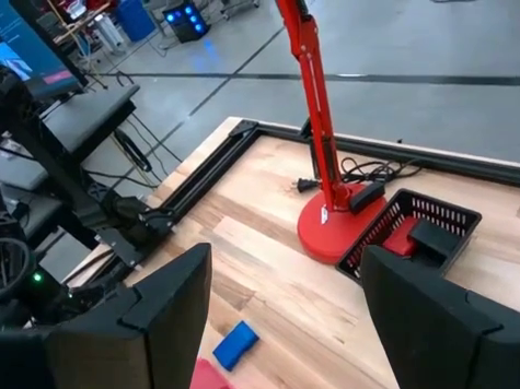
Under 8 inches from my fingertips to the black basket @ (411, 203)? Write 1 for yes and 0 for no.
0
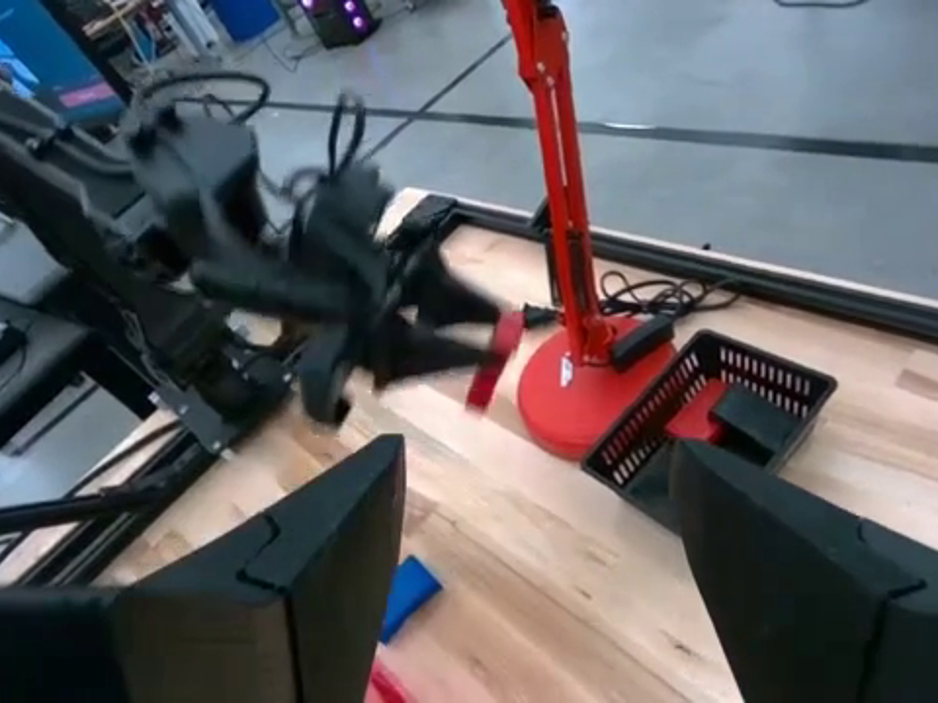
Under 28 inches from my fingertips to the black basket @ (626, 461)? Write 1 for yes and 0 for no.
1
